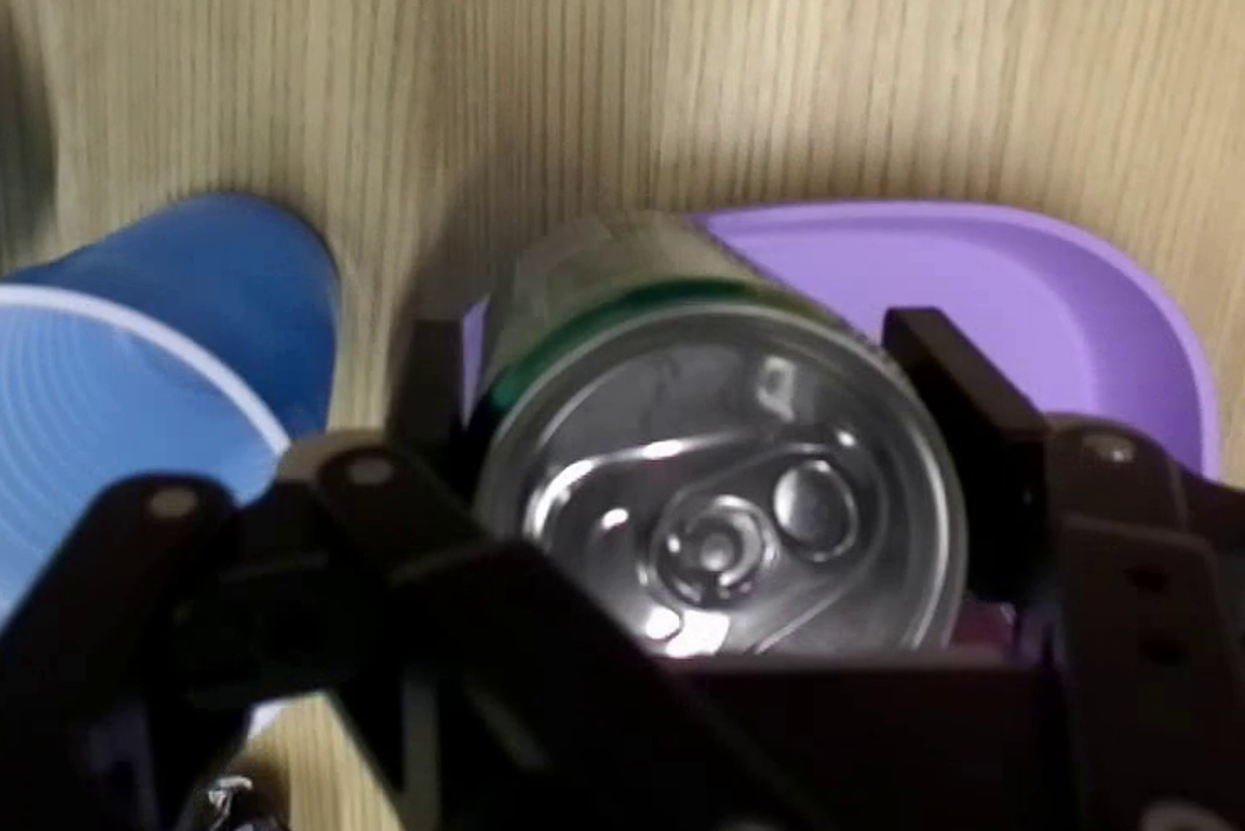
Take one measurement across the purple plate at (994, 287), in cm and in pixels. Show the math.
Real span ≈ 9.9 cm
Edges: (781, 204), (1211, 380)
Span in pixels = √((1211 − 781)² + (380 − 204)²) = 465 px
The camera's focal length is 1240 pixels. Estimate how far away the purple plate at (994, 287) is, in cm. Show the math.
Depth = focal length × real span ÷ span in pixels = 1240 × 9.9 ÷ 465 = 26.4 cm
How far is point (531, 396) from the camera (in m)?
0.15
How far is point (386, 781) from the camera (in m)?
0.12
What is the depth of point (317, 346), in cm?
25.5
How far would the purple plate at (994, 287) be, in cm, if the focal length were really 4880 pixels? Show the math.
Depth = focal length × real span ÷ span in pixels = 4880 × 9.9 ÷ 465 = 103.9 cm
